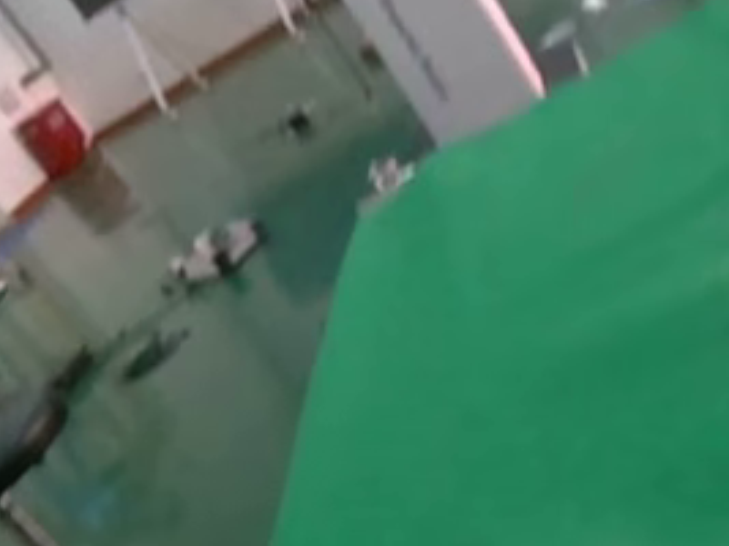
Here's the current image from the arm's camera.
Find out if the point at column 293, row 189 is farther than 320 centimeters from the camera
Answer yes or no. yes
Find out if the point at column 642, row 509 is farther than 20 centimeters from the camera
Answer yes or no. yes
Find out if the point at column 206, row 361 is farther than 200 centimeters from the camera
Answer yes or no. yes
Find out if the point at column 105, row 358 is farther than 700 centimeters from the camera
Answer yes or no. no
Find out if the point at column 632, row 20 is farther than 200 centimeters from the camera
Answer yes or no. yes
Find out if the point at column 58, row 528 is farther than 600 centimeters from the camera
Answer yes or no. no
